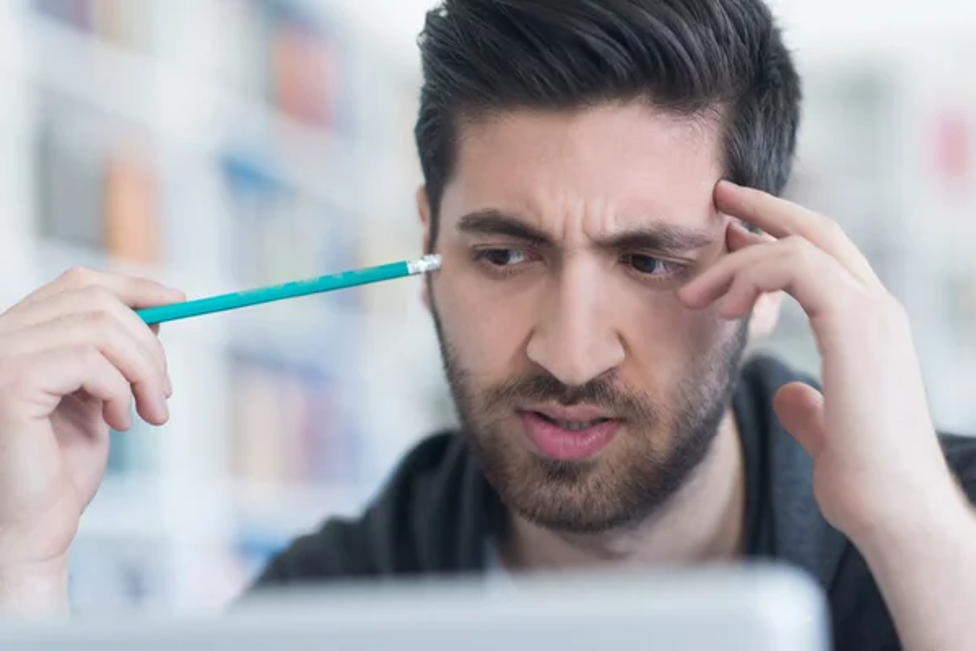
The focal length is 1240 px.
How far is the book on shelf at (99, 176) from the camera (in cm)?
239.8
